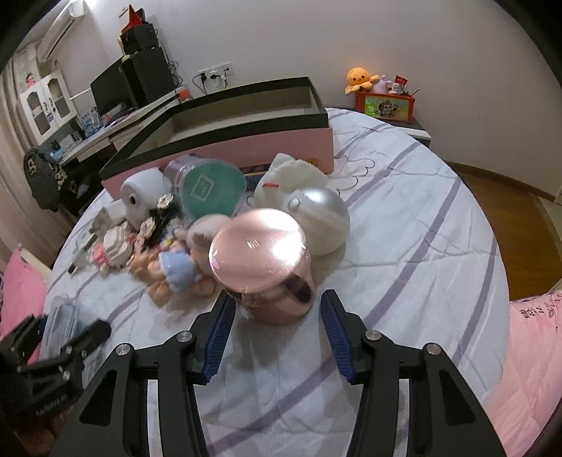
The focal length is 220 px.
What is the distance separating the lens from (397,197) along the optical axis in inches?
6.32

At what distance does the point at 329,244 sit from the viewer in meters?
0.125

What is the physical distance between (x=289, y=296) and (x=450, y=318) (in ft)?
0.331

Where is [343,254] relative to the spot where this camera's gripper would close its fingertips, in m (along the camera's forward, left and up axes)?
(0.008, -0.043, 0.028)

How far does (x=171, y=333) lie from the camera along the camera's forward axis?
12.2 centimetres

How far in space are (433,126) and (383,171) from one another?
1.465m

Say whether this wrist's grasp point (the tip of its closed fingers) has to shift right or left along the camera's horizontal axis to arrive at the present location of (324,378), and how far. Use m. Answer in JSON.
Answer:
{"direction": "right", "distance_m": 0.023}

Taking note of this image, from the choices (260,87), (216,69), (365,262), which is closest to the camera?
(365,262)

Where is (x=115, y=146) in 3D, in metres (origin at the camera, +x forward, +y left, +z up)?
(0.962, 0.995, 0.584)

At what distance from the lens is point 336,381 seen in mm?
90

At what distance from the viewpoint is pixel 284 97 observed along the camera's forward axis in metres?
0.328

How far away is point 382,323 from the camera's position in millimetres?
104

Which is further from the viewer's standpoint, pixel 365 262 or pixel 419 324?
pixel 365 262

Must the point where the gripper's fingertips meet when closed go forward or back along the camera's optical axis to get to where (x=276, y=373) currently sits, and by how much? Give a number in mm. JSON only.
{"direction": "back", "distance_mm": 30}

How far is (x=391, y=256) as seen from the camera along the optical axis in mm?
129

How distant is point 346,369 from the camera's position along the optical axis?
0.068 m

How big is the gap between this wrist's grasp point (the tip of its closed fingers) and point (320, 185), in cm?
8.1

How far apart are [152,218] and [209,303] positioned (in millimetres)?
79

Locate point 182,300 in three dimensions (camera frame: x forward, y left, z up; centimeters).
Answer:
(13.8, 6.6, -4.1)

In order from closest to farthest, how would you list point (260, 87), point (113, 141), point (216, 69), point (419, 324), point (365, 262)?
point (419, 324) → point (365, 262) → point (260, 87) → point (113, 141) → point (216, 69)

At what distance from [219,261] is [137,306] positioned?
104mm

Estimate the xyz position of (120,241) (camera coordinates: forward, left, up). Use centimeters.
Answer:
(16.3, 14.5, -0.1)

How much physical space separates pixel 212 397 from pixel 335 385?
2.63 inches

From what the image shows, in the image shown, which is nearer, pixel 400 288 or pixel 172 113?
pixel 400 288

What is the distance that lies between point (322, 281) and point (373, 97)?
1.172 meters

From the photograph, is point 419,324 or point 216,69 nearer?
point 419,324

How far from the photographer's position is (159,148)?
0.181 metres
